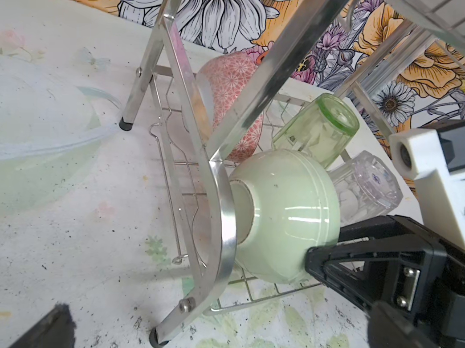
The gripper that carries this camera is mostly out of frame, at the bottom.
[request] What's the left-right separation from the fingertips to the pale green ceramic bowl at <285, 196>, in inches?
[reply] 2.0 inches to the right
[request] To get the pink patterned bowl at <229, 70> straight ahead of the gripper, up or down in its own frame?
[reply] up
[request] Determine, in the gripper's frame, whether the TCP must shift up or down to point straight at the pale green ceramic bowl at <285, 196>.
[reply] down
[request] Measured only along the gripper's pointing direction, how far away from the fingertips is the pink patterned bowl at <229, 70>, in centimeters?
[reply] approximately 23.7 centimeters
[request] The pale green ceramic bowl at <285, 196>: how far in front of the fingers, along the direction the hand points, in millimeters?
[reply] approximately 135 millimeters
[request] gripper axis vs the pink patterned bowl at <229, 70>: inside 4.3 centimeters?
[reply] yes
